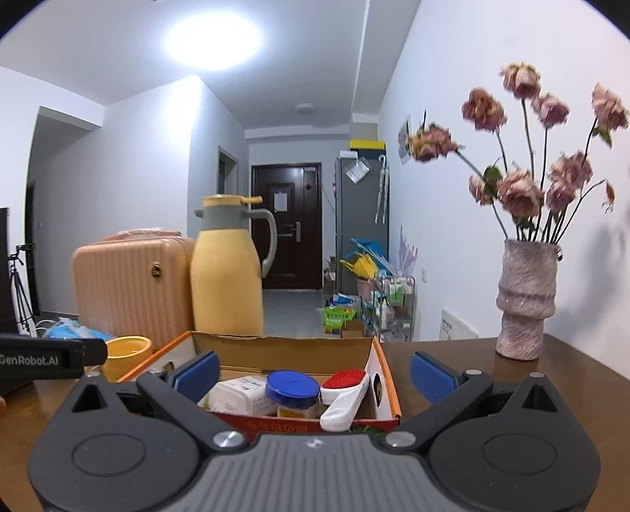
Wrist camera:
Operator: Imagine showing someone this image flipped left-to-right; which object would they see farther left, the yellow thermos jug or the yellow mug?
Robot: the yellow thermos jug
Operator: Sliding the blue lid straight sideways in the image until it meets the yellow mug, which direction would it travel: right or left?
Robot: left
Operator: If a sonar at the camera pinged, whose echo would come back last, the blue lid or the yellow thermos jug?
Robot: the yellow thermos jug
